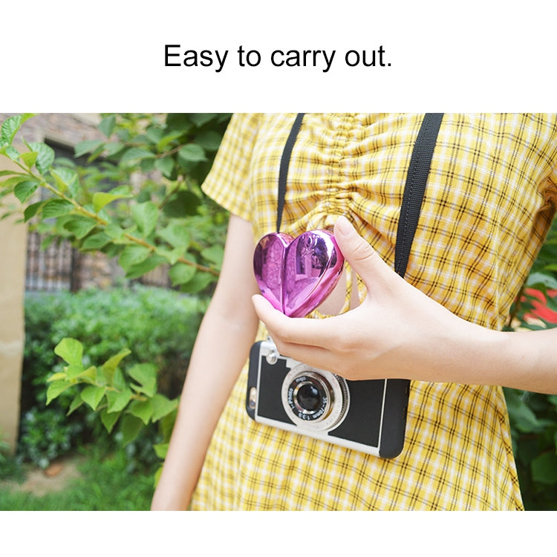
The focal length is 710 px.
Grasp planning: width of the pink metallic heart at <297, 269>? Round it. Tell me briefly.
=> 7 cm, roughly.
The camera lens at <314, 397> width? Round it. Tell me briefly.
=> Around 6 cm across.
Can u tell how long the retro camera at <326, 402> is
Round it. Answer in a sentence.
=> It comes to about 13 cm.
How far away does the camera lens at <314, 397> sit from the point where this was shot? Round it. Answer in a sentence.
=> It's about 59 cm away.
